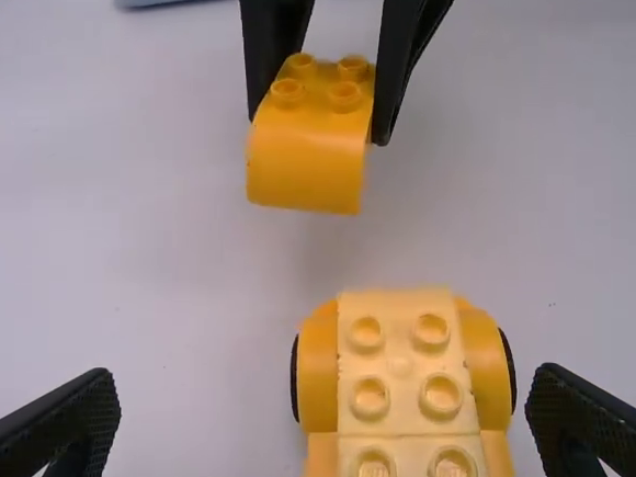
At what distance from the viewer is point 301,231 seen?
0.192 m

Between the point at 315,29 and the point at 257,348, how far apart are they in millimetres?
254

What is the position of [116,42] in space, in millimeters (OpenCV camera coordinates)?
(-166, -162, 349)

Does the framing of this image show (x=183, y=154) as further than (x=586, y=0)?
No

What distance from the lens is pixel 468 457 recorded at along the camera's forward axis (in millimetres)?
90

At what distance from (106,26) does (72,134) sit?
163 mm

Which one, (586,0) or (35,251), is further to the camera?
(586,0)

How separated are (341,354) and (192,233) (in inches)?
4.53

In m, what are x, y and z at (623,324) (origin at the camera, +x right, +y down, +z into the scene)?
(0.106, 0.030, 0.146)

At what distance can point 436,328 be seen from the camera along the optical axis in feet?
0.365

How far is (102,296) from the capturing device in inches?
7.20

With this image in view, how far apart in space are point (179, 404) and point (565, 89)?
0.247 metres

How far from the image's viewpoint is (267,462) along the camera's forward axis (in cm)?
13.3

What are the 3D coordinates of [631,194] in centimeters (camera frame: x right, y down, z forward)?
(13.5, -1.9, 18.1)

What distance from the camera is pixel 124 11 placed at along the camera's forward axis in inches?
15.38

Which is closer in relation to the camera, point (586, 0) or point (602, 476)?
point (602, 476)

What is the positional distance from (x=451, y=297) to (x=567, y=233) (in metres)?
0.087

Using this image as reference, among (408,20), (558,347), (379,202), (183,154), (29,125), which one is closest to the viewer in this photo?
(408,20)

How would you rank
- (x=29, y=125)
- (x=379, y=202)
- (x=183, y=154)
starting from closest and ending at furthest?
(x=379, y=202), (x=183, y=154), (x=29, y=125)

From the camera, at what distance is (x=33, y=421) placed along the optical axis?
0.069m

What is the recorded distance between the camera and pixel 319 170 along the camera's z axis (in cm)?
11.4

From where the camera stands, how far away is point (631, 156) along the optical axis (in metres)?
0.195

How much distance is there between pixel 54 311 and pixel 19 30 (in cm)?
35.0
